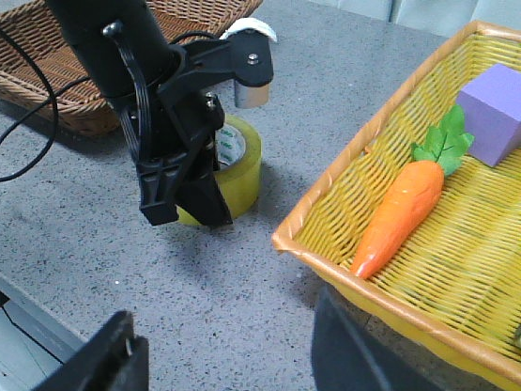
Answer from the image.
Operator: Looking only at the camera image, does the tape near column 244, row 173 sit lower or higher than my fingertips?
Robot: Higher.
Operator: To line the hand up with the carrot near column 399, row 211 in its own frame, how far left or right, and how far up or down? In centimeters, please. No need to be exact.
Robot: 14 cm right and 6 cm down.
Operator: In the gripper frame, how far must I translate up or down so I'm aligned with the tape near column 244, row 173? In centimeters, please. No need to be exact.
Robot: 3 cm down.
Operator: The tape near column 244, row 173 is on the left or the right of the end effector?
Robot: Right.
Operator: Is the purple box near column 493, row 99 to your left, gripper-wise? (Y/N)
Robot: N.
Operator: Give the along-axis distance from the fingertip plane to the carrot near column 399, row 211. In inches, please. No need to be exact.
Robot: 10 in.
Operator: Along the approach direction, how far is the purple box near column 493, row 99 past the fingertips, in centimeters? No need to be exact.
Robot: 33 cm.
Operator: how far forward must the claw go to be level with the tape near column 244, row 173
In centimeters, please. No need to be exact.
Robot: 28 cm.
